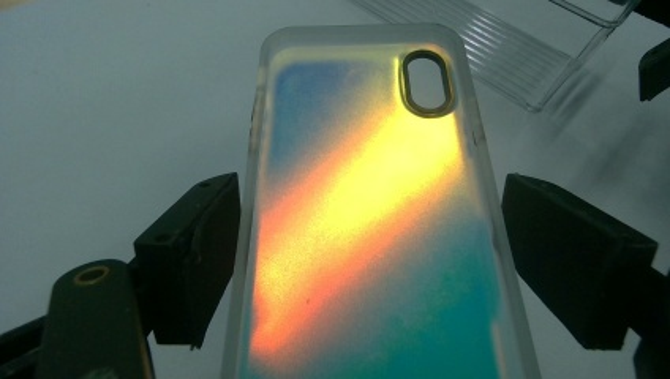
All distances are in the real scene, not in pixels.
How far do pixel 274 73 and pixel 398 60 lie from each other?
0.042 m

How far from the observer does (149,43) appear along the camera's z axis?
252 millimetres

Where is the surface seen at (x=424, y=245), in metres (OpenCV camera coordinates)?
(0.022, 0.014, 0.083)

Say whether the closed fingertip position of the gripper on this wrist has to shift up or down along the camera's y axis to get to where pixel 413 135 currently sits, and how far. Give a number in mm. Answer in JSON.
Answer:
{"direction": "up", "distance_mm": 17}

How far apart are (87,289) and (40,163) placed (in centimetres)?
18.1

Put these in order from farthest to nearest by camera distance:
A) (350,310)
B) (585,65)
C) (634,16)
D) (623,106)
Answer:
(634,16) → (585,65) → (623,106) → (350,310)

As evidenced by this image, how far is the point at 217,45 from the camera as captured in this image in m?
0.260

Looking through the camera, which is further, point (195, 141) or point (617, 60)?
point (617, 60)

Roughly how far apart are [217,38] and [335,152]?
0.218 metres

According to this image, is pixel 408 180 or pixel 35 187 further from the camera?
pixel 35 187

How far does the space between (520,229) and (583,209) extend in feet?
0.055

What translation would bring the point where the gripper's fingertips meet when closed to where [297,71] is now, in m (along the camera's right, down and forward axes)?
(-0.022, -0.041, 0.001)

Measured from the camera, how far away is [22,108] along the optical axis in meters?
0.209

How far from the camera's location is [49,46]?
0.239 metres

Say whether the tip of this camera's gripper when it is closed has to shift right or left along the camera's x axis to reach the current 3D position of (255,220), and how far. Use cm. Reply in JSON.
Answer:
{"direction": "left", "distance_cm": 3.0}

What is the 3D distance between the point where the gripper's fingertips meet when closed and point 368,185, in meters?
0.021

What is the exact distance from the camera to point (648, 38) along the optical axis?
32.8 cm

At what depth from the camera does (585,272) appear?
0.073 meters

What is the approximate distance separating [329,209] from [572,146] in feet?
0.769

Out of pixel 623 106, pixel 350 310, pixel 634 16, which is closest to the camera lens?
pixel 350 310

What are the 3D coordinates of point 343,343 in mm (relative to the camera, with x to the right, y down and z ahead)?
(2, 33, 74)

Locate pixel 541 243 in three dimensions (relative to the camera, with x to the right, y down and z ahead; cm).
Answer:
(5.1, 1.3, 8.4)

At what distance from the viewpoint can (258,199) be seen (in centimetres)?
9.0

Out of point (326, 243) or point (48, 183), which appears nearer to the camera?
point (326, 243)

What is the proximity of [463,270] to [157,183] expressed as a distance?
6.81 inches

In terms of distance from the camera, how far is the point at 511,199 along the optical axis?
0.093 meters

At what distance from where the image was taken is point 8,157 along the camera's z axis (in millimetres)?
191
